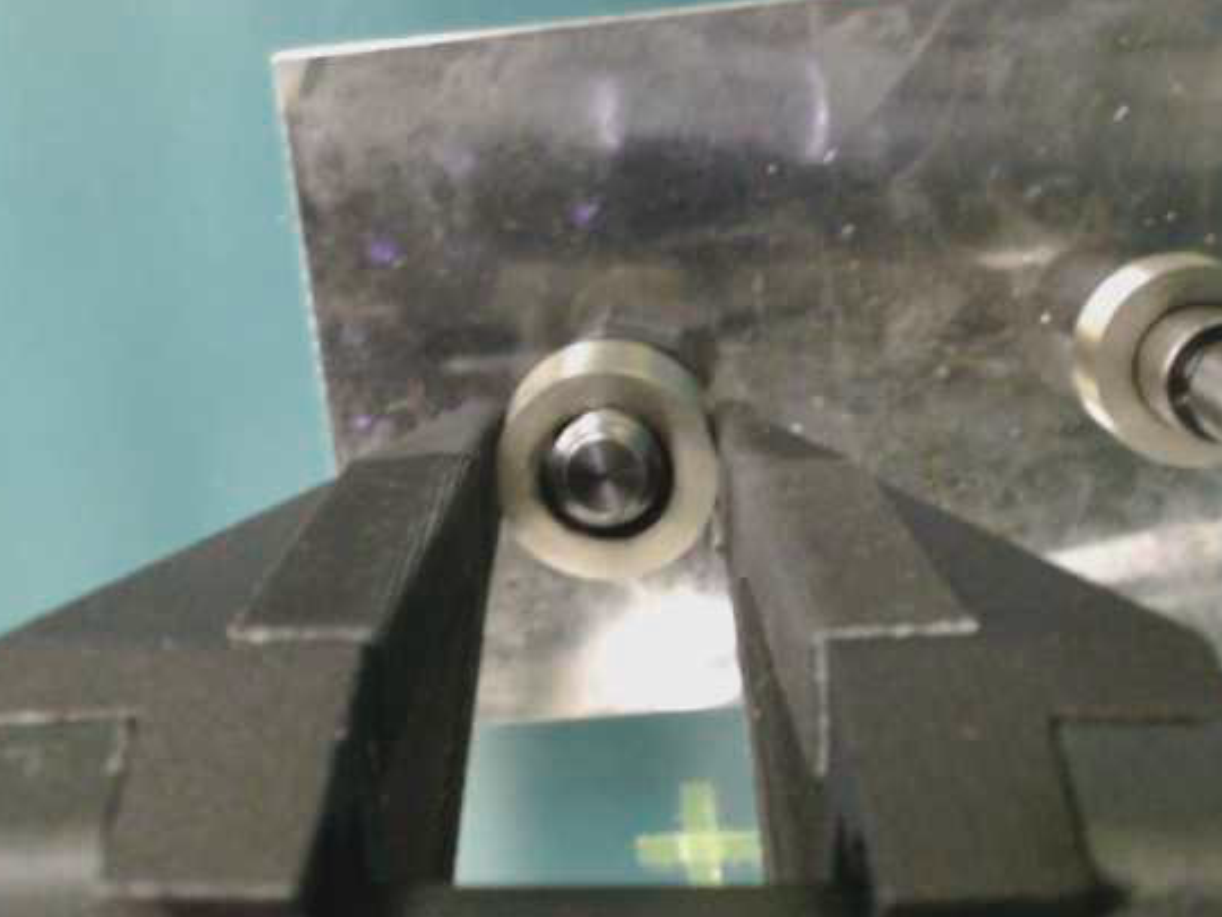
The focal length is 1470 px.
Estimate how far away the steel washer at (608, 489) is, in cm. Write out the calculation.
Real size: about 2.6 cm
Edges: (608, 340), (608, 578)
Size in the image = 578 - 340 = 238 px
Depth = focal length * real size / size in the image = 1470 * 2.6 / 238 = 16.1 cm
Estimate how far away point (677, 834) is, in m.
0.249
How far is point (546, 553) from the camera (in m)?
0.162
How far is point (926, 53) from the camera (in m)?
0.196
